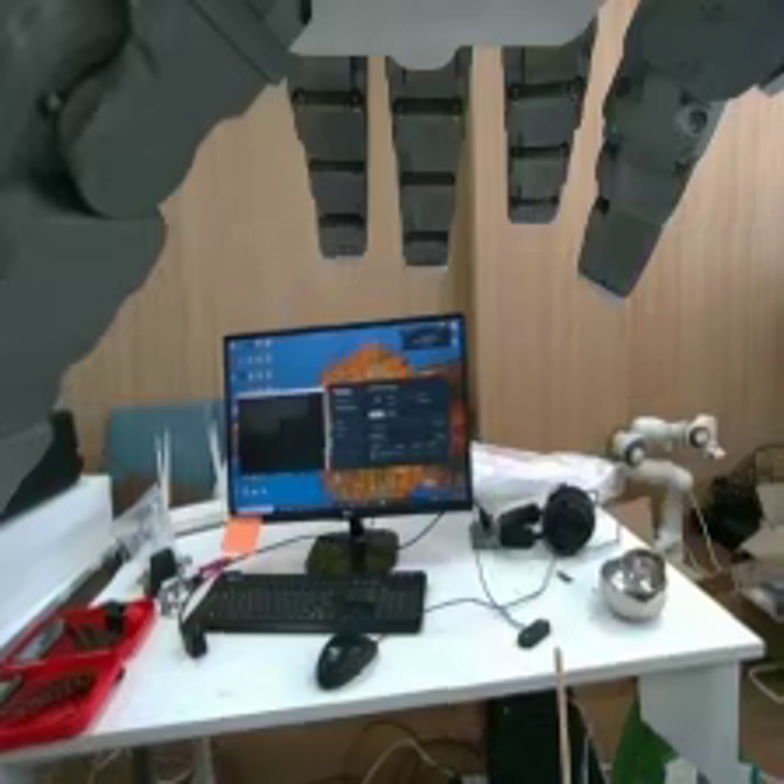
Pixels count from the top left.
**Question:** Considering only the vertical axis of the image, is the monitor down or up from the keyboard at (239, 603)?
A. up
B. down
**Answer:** A

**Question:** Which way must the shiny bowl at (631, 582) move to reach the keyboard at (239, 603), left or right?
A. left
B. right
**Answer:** A

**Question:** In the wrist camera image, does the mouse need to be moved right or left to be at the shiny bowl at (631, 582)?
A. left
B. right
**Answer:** B

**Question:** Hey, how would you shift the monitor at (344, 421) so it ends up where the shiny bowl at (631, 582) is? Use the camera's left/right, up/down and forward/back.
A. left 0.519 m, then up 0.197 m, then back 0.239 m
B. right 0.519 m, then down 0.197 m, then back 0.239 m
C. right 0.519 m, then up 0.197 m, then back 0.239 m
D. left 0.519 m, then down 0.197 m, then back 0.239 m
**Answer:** B

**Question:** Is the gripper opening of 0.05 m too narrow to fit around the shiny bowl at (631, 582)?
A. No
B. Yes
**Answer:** B

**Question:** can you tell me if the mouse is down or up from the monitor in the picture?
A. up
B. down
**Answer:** B

